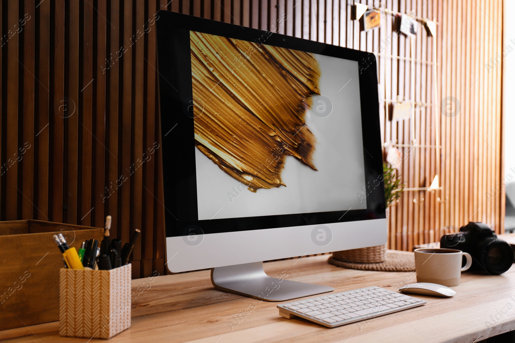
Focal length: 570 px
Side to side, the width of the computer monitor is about 521 millimetres.
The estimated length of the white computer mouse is 103 millimetres.
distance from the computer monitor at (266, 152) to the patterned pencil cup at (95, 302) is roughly 413 millimetres
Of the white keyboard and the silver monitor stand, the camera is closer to the white keyboard.
